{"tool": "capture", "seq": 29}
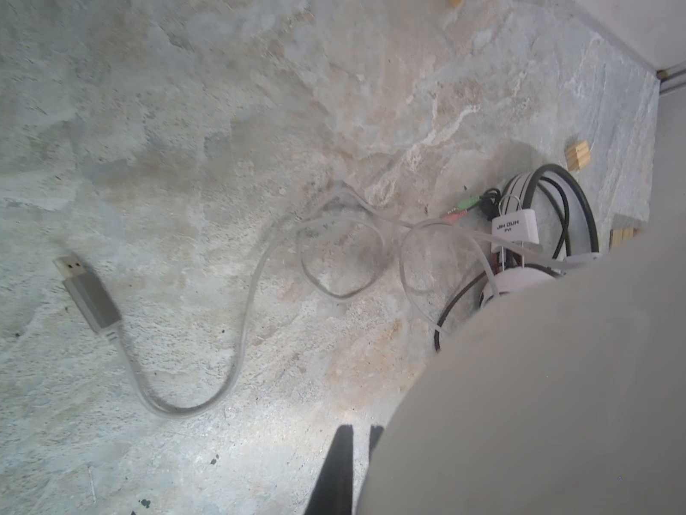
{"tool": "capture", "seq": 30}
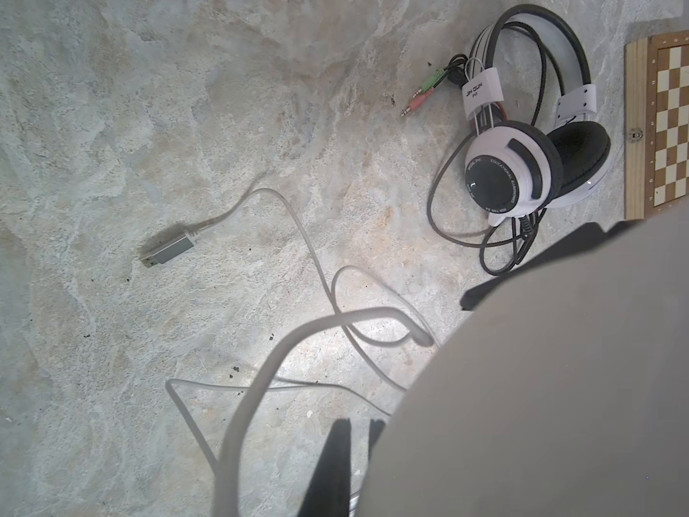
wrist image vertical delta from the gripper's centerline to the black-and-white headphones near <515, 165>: 1.6 cm up
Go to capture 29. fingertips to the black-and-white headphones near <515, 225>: 27.7 cm
